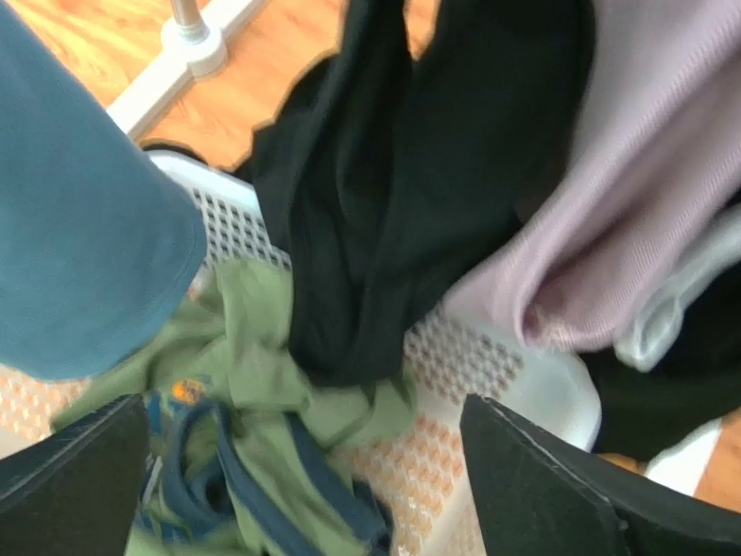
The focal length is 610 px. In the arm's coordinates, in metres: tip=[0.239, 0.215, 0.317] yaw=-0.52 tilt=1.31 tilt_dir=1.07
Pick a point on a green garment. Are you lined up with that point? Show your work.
Green garment: at (261, 523)
Spot straight below the gripper: (328, 525)
Error right in the picture ≈ -0.036 m
Error up in the picture ≈ 0.001 m
Picture right, in the arm's axes = (cos(yaw), sin(yaw)) = (cos(-0.52), sin(-0.52)) = (0.868, -0.497)
Picture up, in the arm's axes = (-sin(yaw), cos(yaw)) = (0.497, 0.868)
Move = error right * picture right + error up * picture up = -0.036 * (0.868, -0.497) + 0.001 * (0.497, 0.868) = (-0.031, 0.019) m
New position = tip + move = (0.239, 0.215) + (-0.031, 0.019) = (0.208, 0.234) m
Distance to move = sqrt((-0.031)^2 + 0.019^2) = 0.036 m
Lined up (within 0.02 m)? 0.036 >= 0.02, so no
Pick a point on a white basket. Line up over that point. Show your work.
White basket: at (462, 360)
Spot straight below the gripper: (328, 525)
Error right in the picture ≈ 0.090 m
Error up in the picture ≈ 0.108 m
Picture right, in the arm's axes = (cos(yaw), sin(yaw)) = (cos(-0.52), sin(-0.52)) = (0.868, -0.497)
Picture up, in the arm's axes = (-sin(yaw), cos(yaw)) = (0.497, 0.868)
Move = error right * picture right + error up * picture up = 0.090 * (0.868, -0.497) + 0.108 * (0.497, 0.868) = (0.132, 0.049) m
New position = tip + move = (0.239, 0.215) + (0.132, 0.049) = (0.371, 0.264) m
Distance to move = sqrt(0.132^2 + 0.049^2) = 0.141 m
Lined up before moving (within 0.02 m)? 0.141 >= 0.02, so no
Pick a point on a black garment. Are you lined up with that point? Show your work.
Black garment: at (408, 147)
Spot straight below the gripper: (328, 525)
Error right in the picture ≈ 0.044 m
Error up in the picture ≈ 0.153 m
Picture right, in the arm's axes = (cos(yaw), sin(yaw)) = (cos(-0.52), sin(-0.52)) = (0.868, -0.497)
Picture up, in the arm's axes = (-sin(yaw), cos(yaw)) = (0.497, 0.868)
Move = error right * picture right + error up * picture up = 0.044 * (0.868, -0.497) + 0.153 * (0.497, 0.868) = (0.114, 0.111) m
New position = tip + move = (0.239, 0.215) + (0.114, 0.111) = (0.353, 0.326) m
Distance to move = sqrt(0.114^2 + 0.111^2) = 0.159 m
Lined up (within 0.02 m)? 0.159 >= 0.02, so no
